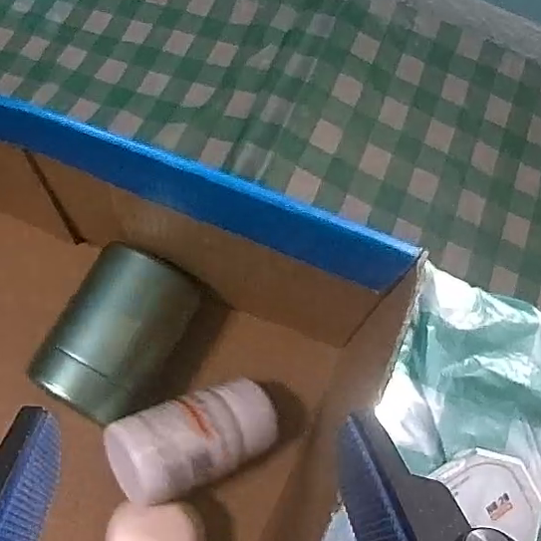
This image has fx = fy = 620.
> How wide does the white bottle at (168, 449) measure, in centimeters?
around 3.2 centimeters
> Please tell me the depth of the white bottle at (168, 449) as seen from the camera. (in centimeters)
around 20.5 centimeters
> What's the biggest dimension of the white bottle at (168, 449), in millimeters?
around 63 millimeters
